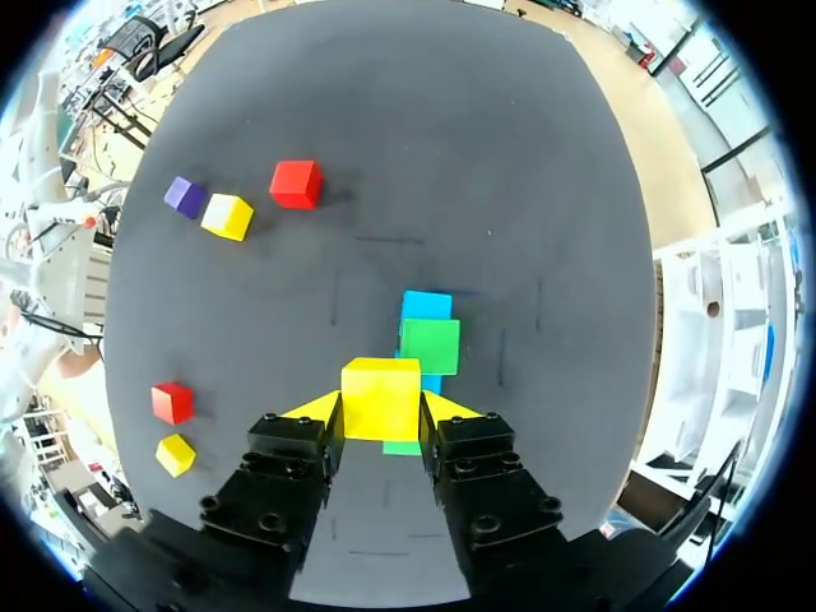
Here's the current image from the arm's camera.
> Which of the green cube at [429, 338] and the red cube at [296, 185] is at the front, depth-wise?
the green cube
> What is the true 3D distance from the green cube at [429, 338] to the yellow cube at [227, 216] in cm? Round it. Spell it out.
seventeen centimetres
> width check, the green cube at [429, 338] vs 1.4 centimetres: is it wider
yes
